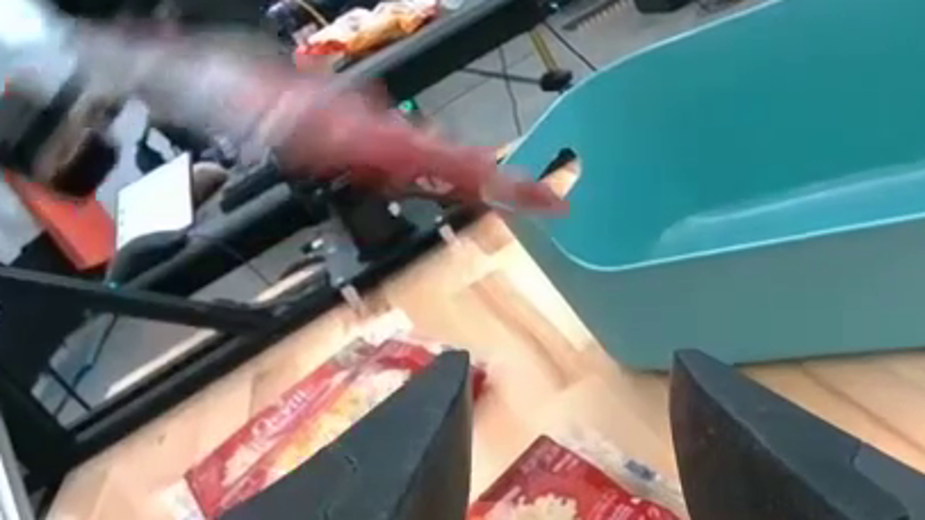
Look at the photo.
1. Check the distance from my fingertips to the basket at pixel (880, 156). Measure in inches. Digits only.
15.0
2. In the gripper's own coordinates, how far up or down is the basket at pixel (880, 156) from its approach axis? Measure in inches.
down: 1.7
